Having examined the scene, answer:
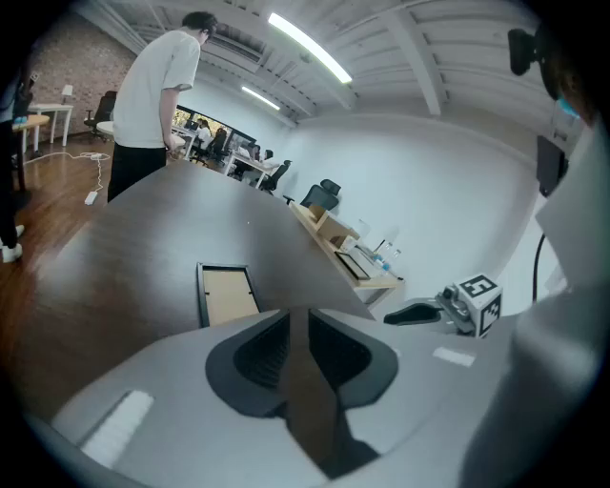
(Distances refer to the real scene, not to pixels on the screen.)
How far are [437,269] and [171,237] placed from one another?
5.491ft

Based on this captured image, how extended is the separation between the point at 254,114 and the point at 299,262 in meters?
5.295

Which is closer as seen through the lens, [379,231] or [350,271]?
[350,271]

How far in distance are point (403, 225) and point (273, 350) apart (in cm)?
162.5

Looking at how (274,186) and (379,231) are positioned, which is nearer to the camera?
(379,231)

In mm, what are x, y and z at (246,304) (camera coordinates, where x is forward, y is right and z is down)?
(237, -104, 113)

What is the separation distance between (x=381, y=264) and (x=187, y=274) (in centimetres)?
100.6

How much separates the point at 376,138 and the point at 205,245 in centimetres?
233.3

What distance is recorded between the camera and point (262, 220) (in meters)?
0.584

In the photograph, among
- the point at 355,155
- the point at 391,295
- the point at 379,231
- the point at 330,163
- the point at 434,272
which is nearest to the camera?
the point at 434,272

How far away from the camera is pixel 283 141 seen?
12.703 ft

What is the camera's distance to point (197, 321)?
6.42 inches

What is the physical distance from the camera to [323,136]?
98.94 inches

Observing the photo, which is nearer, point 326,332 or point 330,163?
point 326,332

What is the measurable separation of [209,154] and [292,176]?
225.5cm

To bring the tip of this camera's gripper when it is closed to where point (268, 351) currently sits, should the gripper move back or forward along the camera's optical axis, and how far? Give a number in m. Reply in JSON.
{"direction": "back", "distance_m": 0.032}

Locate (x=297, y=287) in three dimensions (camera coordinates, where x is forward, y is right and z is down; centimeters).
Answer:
(37.0, -1.7, 12.1)

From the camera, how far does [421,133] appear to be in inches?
46.09

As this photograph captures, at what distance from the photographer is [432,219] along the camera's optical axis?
1098mm

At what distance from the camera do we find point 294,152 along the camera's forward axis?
126.22 inches

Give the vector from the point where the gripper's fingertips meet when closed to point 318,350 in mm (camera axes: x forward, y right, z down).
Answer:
(-23, 2, 23)

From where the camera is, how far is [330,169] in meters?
2.239

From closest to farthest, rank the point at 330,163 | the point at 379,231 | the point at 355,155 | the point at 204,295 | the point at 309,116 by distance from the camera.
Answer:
the point at 204,295 < the point at 379,231 < the point at 355,155 < the point at 330,163 < the point at 309,116

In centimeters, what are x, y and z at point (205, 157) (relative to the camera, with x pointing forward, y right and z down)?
(295.1, -252.5, -215.2)

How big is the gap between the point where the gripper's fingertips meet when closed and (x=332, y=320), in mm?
30

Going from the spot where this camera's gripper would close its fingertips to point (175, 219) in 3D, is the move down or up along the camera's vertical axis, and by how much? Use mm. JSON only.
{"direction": "up", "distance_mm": 108}

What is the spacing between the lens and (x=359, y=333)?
0.209ft
